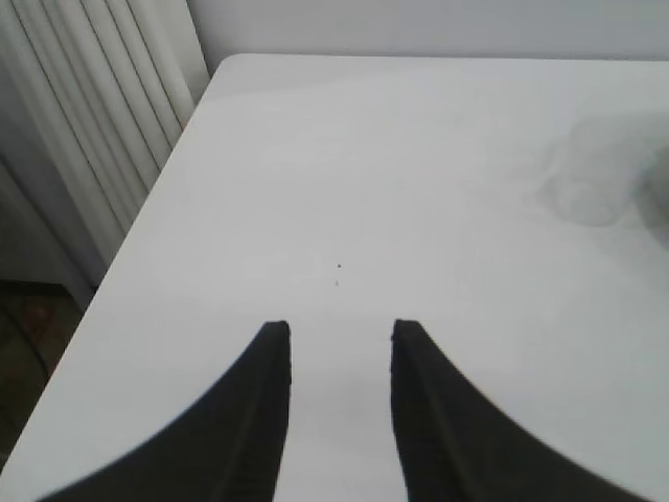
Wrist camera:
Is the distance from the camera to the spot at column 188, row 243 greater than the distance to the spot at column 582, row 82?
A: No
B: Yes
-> A: No
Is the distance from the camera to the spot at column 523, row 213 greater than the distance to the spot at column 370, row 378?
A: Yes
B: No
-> A: Yes
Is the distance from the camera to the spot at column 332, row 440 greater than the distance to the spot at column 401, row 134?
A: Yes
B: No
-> B: No
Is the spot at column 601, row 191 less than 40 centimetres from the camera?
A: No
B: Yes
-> A: No
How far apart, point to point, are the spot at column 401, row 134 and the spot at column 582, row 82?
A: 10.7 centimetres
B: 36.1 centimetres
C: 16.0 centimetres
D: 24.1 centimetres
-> D: 24.1 centimetres
